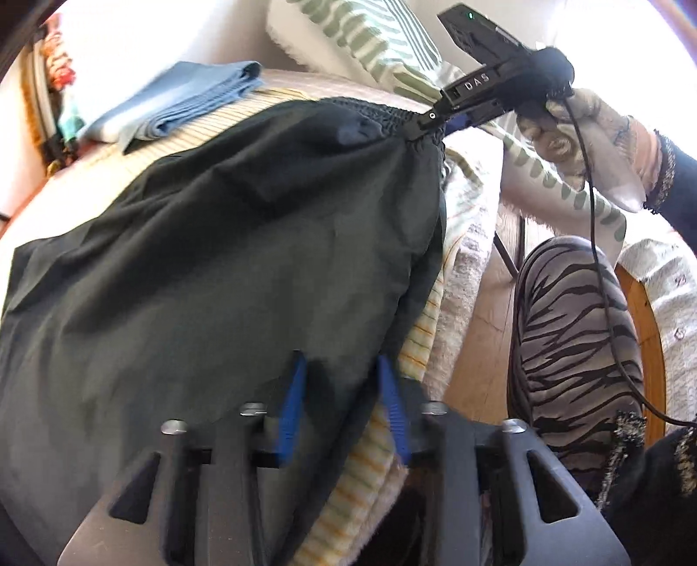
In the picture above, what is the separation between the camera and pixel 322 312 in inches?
5.19

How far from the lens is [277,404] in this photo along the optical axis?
0.263 ft

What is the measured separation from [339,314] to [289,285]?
3.3 cm

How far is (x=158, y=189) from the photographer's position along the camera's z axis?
0.521 feet

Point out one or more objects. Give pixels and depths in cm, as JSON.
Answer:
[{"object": "pants", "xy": [217, 261], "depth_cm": 14.4}]

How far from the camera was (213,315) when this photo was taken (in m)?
0.127

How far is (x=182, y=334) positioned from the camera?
0.118 metres

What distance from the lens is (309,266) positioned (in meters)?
0.147

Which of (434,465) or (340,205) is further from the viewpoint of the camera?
(340,205)

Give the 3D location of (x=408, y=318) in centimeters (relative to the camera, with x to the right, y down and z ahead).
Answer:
(3.4, 1.7, 13.9)

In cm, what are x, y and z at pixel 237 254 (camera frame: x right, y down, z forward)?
(-6.3, -1.9, 14.8)

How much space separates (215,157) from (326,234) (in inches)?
4.31

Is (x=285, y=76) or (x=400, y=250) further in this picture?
(x=285, y=76)

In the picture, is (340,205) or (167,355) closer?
(167,355)

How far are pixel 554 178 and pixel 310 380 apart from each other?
54.2cm

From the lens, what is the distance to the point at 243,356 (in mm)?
117

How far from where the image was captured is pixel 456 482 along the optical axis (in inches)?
1.75

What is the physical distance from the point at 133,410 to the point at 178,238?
0.102 m
